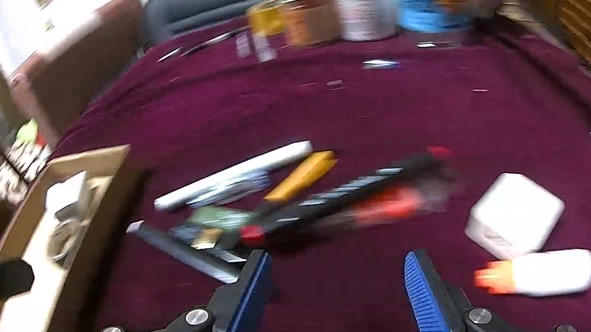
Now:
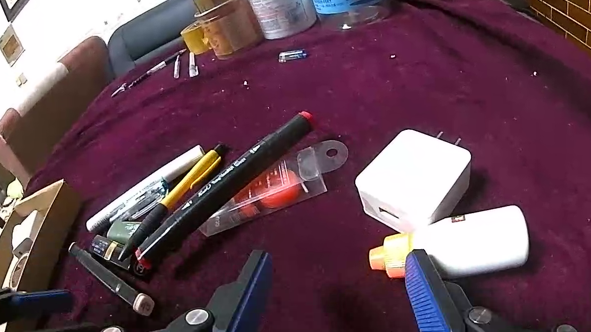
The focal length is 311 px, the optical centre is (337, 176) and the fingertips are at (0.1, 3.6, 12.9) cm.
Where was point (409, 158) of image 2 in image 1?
[516, 197]
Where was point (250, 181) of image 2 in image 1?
[371, 194]
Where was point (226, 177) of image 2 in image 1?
[362, 189]
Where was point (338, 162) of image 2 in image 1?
[453, 188]
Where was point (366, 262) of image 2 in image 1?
[470, 279]
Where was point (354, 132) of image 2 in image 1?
[452, 159]
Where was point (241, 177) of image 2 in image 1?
[371, 190]
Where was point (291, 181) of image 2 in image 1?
[408, 199]
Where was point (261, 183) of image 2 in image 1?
[378, 196]
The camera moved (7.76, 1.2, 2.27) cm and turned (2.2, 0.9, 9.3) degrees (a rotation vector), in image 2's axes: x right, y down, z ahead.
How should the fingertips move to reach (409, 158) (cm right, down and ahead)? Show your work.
Same point in image 1: (516, 197)
Lens distortion: too large to triangulate
Estimated depth: about 15.5 cm
Right of the camera = (x - centre x) * depth / focal length = (409 - 337) * 15.5 / 311 = 3.6 cm
Down from the camera = (y - centre y) * depth / focal length = (158 - 176) * 15.5 / 311 = -0.9 cm
From the fingertips = (right, down, depth) - fingertips = (3.6, -0.9, 15.5) - (0.1, 3.6, 12.9) = (3.5, -4.5, 2.6) cm
Between the fingers? no
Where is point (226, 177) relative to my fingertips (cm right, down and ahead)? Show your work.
Same point in image 1: (362, 189)
Lens distortion: small
With the camera's turn undone = (362, 189) rotated by (-2.2, -0.9, -9.3) degrees = (360, 197)
Disparity in x = 360 - 226 = 134 px
Pixels from centre = 360 - 337 = 23 px
Depth = (focal length * move right - pixels from centre * move ahead) / disparity = (311 * 7.76 - 23 * 2.27) / 134 = (2413.36 - 52.21) / 134 = 2361.15 / 134 = 17.6 cm
Right of the camera: about -6.6 cm
Down from the camera: about 0.1 cm
From the fingertips = (right, down, depth) - fingertips = (-6.6, 0.1, 17.6) - (0.1, 3.6, 12.9) = (-6.7, -3.5, 4.7) cm
Between the fingers? no
